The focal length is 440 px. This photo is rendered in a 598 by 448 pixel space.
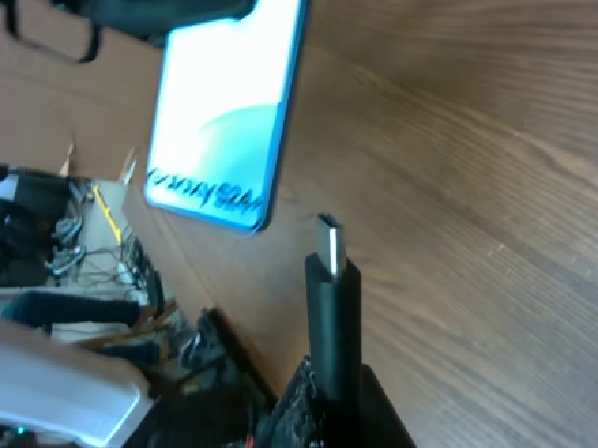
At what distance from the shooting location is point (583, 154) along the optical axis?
29.0 cm

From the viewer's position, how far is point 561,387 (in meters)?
0.287

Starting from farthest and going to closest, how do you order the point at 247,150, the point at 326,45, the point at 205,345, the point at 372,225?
the point at 205,345
the point at 326,45
the point at 372,225
the point at 247,150

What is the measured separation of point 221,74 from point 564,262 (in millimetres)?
257

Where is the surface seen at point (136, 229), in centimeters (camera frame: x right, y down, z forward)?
(-29.0, 1.0, 83.8)

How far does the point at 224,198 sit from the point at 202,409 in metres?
0.319

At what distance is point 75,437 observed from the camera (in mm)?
375

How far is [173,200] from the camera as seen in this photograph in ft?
0.717

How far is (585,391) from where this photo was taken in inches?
10.88

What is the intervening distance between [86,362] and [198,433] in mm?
134

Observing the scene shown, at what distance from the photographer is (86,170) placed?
843 mm

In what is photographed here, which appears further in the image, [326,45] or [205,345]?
[205,345]

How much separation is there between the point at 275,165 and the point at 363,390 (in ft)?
0.419

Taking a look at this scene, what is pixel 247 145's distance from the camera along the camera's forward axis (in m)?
0.194

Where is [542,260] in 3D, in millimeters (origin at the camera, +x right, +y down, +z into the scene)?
(178, 27, 304)

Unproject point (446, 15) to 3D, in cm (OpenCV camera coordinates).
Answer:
(13.4, -18.9, 38.6)

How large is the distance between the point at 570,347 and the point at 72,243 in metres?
3.433

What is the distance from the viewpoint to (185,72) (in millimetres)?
213

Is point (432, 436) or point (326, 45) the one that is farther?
point (326, 45)

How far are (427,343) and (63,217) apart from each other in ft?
11.143

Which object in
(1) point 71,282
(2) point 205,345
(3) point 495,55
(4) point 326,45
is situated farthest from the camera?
(1) point 71,282

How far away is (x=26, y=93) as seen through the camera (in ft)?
2.430
